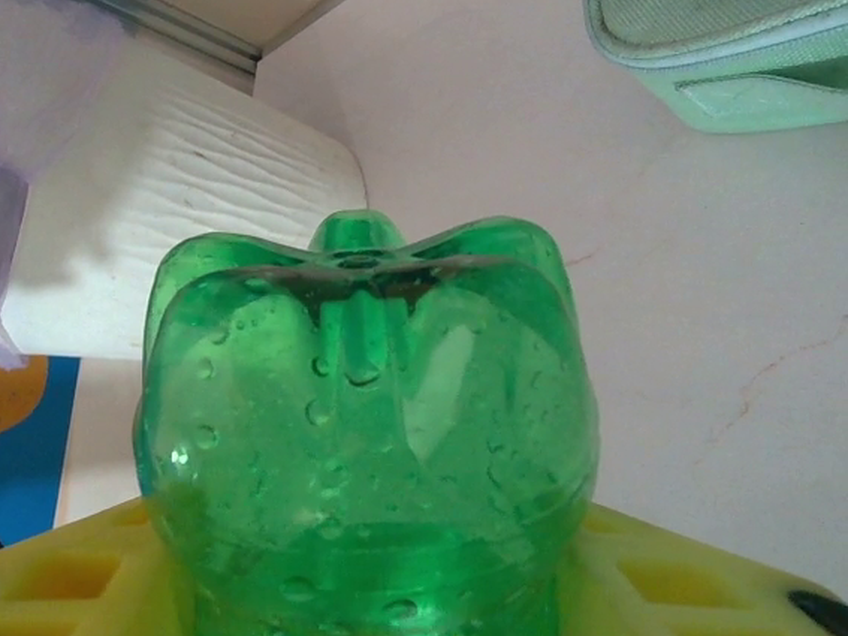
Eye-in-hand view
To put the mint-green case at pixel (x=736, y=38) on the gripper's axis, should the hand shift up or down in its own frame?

up

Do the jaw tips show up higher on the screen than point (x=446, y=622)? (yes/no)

yes

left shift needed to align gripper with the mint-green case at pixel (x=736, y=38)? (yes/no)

no

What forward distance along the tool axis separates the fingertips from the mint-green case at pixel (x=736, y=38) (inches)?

5.5in

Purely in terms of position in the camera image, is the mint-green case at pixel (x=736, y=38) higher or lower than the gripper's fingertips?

higher

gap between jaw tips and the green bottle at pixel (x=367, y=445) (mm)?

34mm

